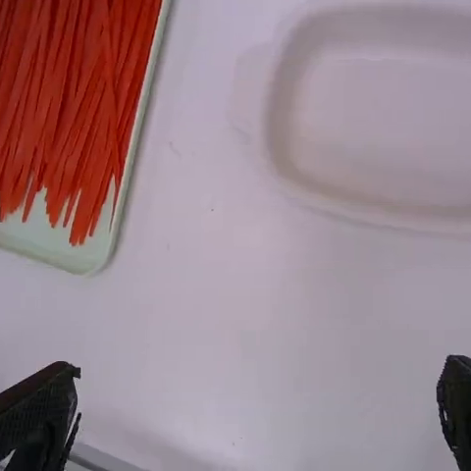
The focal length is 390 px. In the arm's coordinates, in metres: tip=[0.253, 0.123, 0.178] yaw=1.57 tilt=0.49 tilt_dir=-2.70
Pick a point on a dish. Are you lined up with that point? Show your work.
Dish: pixel (413, 129)
Spot straight below the gripper: (321, 279)
Gap right in the picture ≈ 0.069 m
Gap up in the picture ≈ 0.113 m
Picture right, in the arm's axes = (cos(yaw), sin(yaw)) = (cos(1.57), sin(1.57)) = (0.001, 1.000)
Picture up, in the arm's axes = (-sin(yaw), cos(yaw)) = (-1.000, 0.001)
Move = gap right * picture right + gap up * picture up = 0.069 * (0.001, 1.000) + 0.113 * (-1.000, 0.001) = (-0.113, 0.069) m
New position = tip + move = (0.253, 0.123) + (-0.113, 0.069) = (0.140, 0.192) m
Length of the move = sqrt((-0.113)^2 + 0.069^2) = 0.132 m
Lined up (within 0.02 m)? 0.132 >= 0.02, so no
